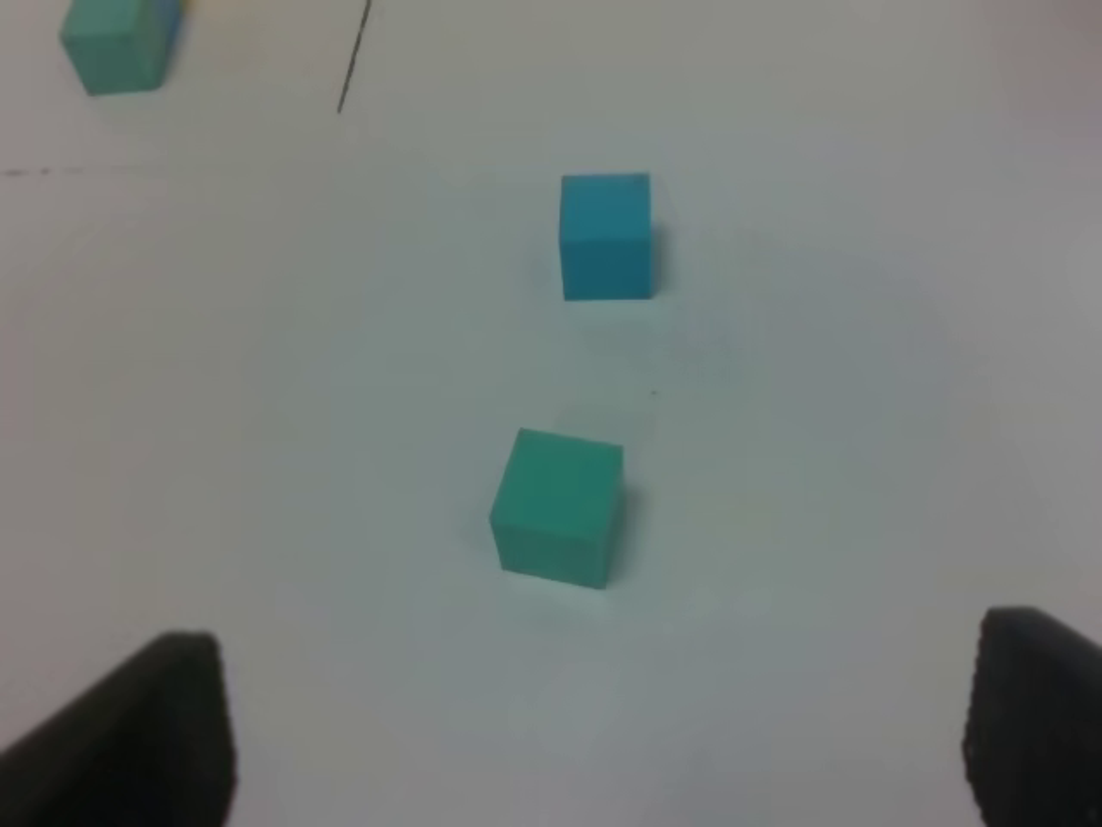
(1) If the green block @ (112, 38) got shoved toward the teal-green cube @ (553, 517), would it move to the right from the camera's view?
Solution: yes
(2) If a divider were set up midway between the blue block @ (606, 254) and the green block @ (112, 38), which compartment would the blue block @ (606, 254) end up in, from the camera's view: right or left?
Solution: right
(3) Which of the blue block @ (606, 254) or the teal-green cube @ (553, 517) would a wiper moving downward from the image's top border reach sooner?
Solution: the blue block
(4) With +z pointing forward from the camera, does the teal-green cube @ (553, 517) have the lesser z coordinate compared with the green block @ (112, 38)?
Solution: yes
(5) If you pan a magnifier upward starting at the photo's bottom edge, which of the teal-green cube @ (553, 517) or the green block @ (112, 38) does it pass over first?
Solution: the teal-green cube
